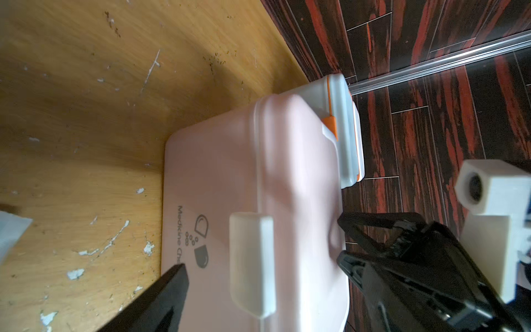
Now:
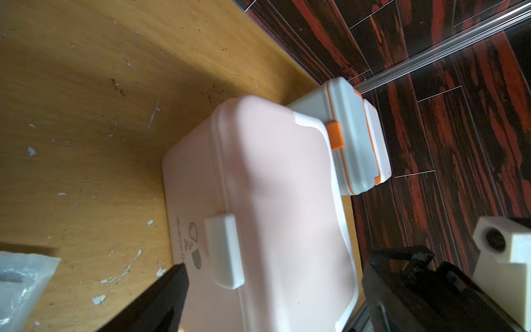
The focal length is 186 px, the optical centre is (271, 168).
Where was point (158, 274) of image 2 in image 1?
[145, 250]
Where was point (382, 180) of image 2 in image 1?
[359, 179]
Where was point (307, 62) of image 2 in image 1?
[302, 55]
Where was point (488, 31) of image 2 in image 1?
[453, 63]
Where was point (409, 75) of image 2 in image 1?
[387, 88]
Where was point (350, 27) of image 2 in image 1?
[347, 30]
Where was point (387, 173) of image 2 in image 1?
[362, 174]
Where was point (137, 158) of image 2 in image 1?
[130, 115]
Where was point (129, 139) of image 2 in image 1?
[123, 90]
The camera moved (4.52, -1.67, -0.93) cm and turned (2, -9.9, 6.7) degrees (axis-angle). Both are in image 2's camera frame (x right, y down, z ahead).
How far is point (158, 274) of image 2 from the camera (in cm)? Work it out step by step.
Same point in image 1: (145, 250)
Lens distortion: small, but non-square pixels can throw off triangulation
Depth by eye ~ 20.5 cm
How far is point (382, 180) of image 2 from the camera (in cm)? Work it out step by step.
Same point in image 1: (359, 179)
Lens distortion: small
Without the rotation = (359, 179) rotated by (-2, 9.9, -6.7) degrees = (404, 174)
Parallax in x = 404 - 382 = 22 px
Pixels from centre = 404 - 271 = 133 px
Depth = (focal length * move right - pixels from centre * move ahead) / parallax = (186 * 4.52 - 133 * (-0.93)) / 22 = (840.72 - (-123.69)) / 22 = 964.41 / 22 = 43.8 cm
